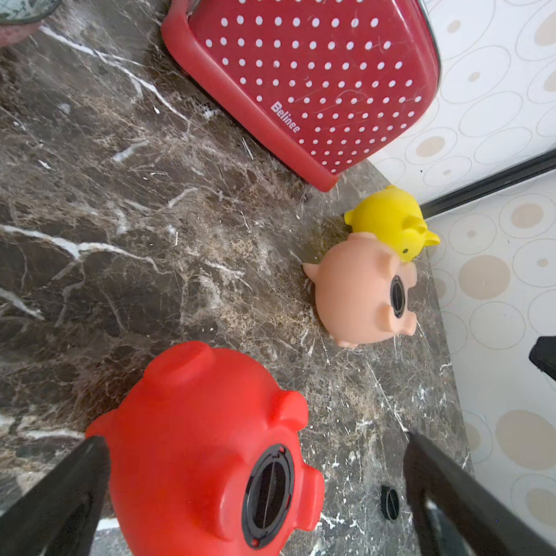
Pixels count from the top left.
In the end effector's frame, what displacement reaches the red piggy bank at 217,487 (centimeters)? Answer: 1 centimeter left, 4 centimeters down, 1 centimeter forward
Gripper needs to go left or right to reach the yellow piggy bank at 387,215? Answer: Right
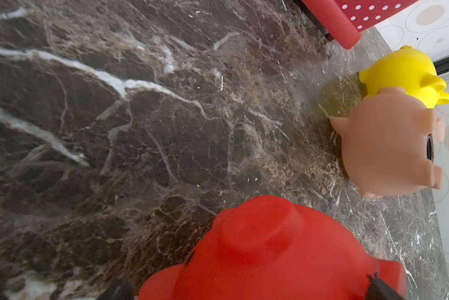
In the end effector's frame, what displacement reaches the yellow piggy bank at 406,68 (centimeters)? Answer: 25 centimeters right, 2 centimeters up, 34 centimeters forward
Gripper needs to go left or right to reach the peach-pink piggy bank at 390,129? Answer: Right
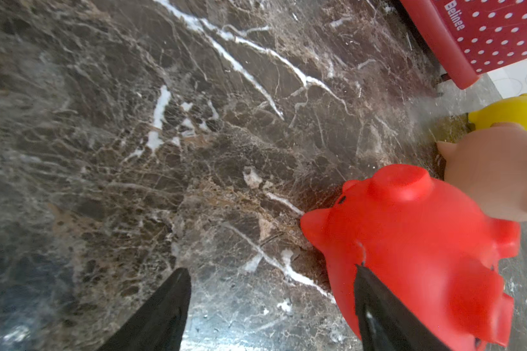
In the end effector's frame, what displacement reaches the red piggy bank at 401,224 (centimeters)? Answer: 7 centimeters right, 0 centimeters up, 3 centimeters forward
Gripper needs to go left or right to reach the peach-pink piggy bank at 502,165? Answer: Right
